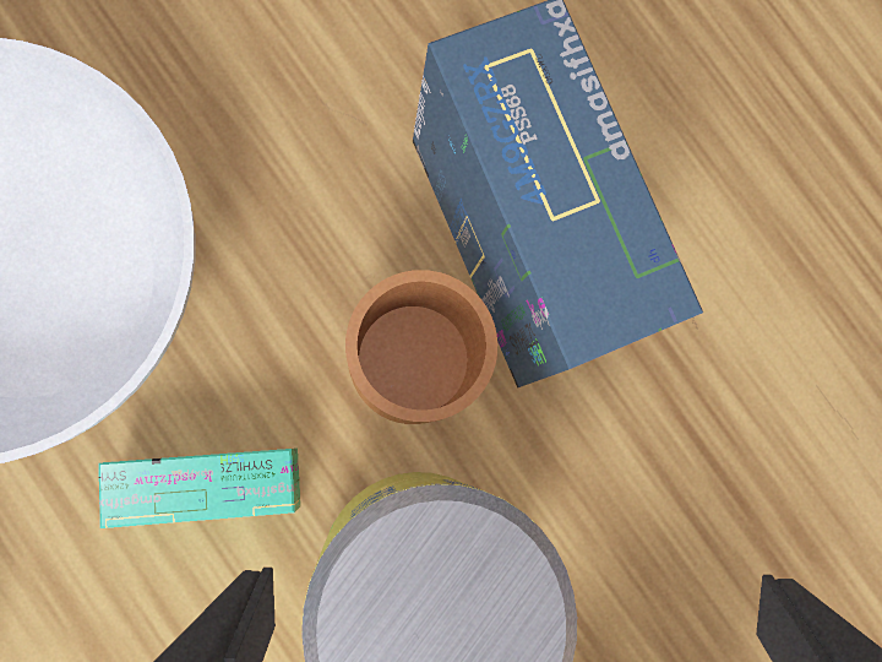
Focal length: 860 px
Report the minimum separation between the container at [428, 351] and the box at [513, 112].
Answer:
0.01 m
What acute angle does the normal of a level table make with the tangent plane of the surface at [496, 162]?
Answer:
90°
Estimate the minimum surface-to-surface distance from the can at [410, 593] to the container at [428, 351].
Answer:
0.02 m
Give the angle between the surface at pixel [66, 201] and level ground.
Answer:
0°
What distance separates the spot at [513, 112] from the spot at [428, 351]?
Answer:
0.11 m
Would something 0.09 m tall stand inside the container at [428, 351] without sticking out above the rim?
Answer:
no
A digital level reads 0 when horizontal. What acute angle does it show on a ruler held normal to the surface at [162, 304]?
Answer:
31°
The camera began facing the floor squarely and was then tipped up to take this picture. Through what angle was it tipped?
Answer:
9°
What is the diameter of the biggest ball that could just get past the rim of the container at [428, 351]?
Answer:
0.04 m
